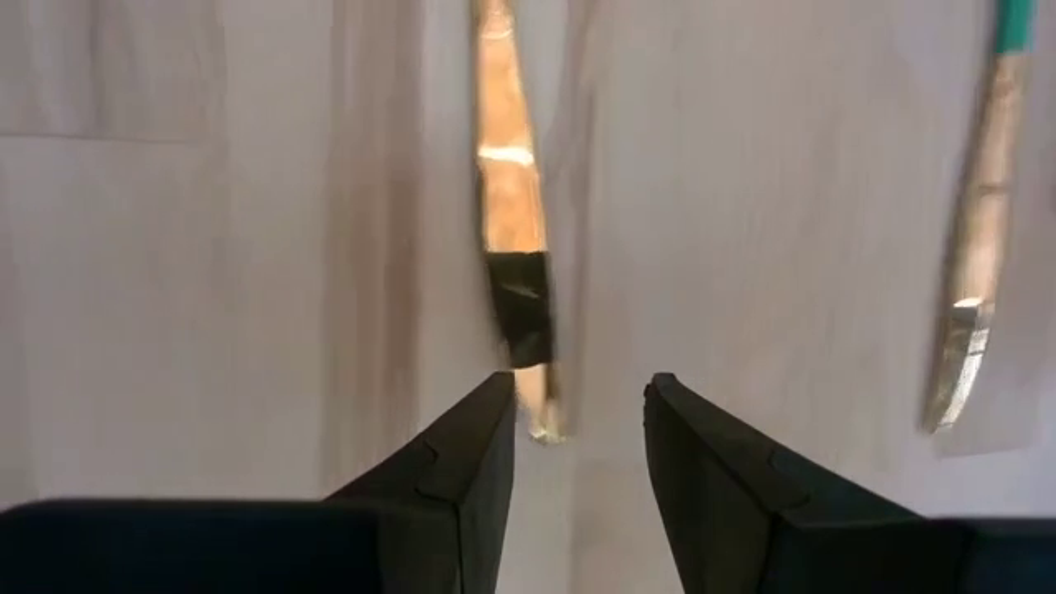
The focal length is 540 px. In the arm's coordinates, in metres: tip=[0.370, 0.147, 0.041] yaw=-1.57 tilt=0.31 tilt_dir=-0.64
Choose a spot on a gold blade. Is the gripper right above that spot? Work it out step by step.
Gold blade: at (507, 182)
Where the gripper would land: (536, 347)
Gap right in the image ≈ -0.009 m
Gap up in the image ≈ 0.046 m
Image right, in the arm's axes = (cos(yaw), sin(yaw)) = (cos(-1.57), sin(-1.57)) = (0.001, -1.000)
Image up, in the arm's axes = (-sin(yaw), cos(yaw)) = (1.000, 0.001)
Move = gap right · image right + gap up · image up = -0.009 · (0.001, -1.000) + 0.046 · (1.000, 0.001) = (0.046, 0.009) m
New position = tip + move = (0.370, 0.147) + (0.046, 0.009) = (0.416, 0.156) m
Length of the move = √(0.046² + 0.009²) = 0.047 m
Lined up (within 0.02 m)? 0.047 ≥ 0.02, so no
